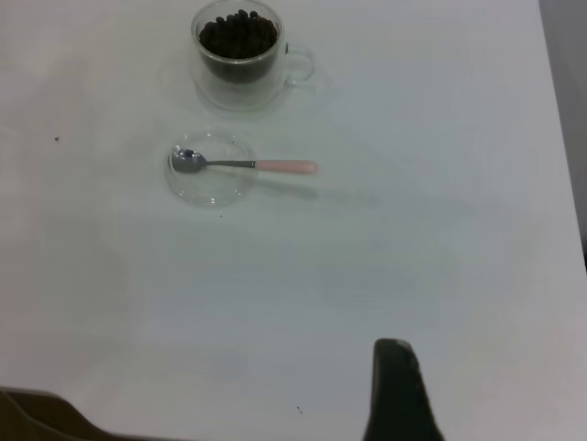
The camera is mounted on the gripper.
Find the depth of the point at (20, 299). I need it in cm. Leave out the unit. 47
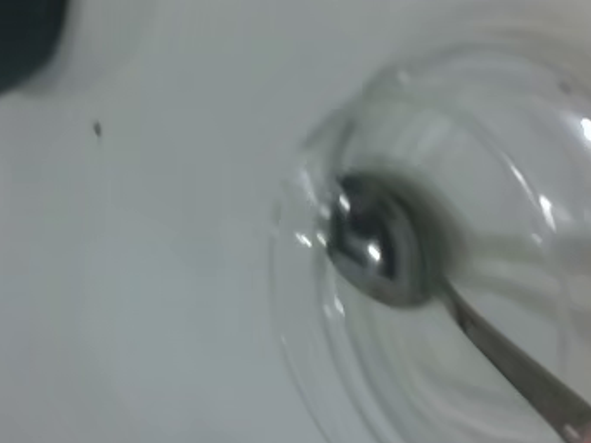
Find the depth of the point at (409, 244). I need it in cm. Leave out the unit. 21
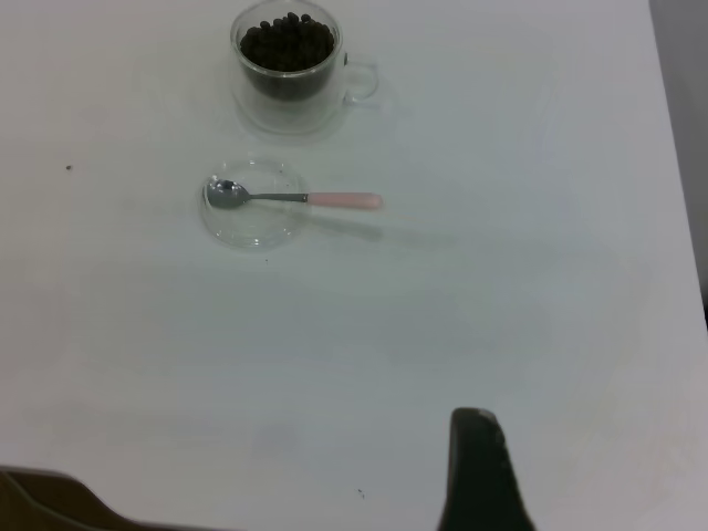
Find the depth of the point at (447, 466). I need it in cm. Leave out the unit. 45
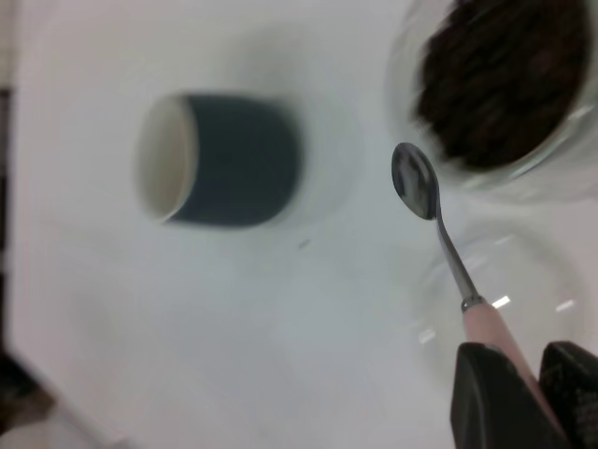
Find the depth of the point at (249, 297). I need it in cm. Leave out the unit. 44
